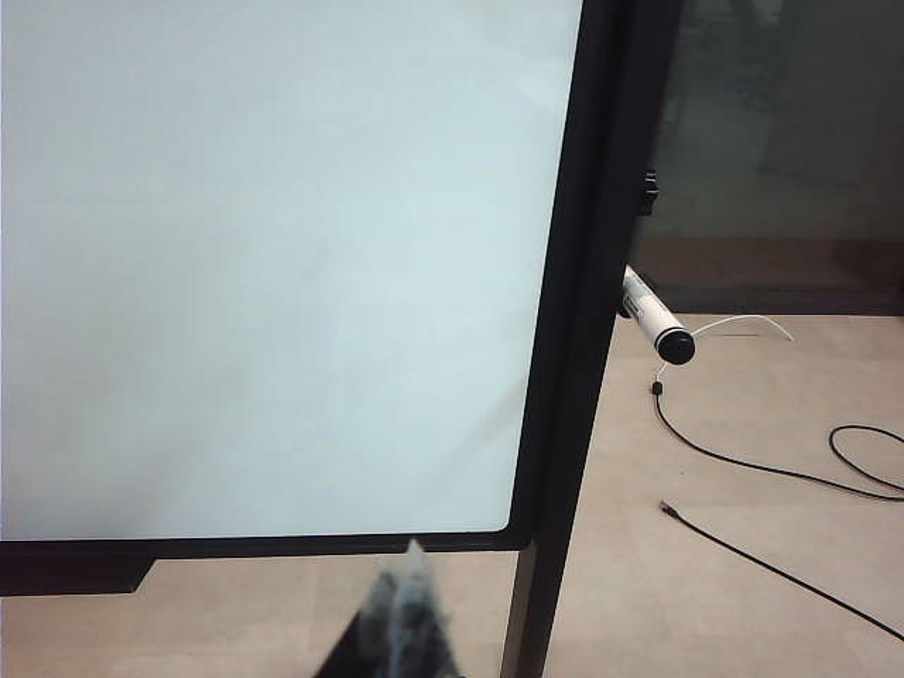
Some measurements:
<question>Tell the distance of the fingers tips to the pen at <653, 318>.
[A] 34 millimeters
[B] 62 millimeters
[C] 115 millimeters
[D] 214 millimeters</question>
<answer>D</answer>
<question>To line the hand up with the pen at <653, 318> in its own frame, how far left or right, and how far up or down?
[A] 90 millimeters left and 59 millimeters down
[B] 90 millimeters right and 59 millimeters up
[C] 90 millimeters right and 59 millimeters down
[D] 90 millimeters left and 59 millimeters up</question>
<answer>C</answer>
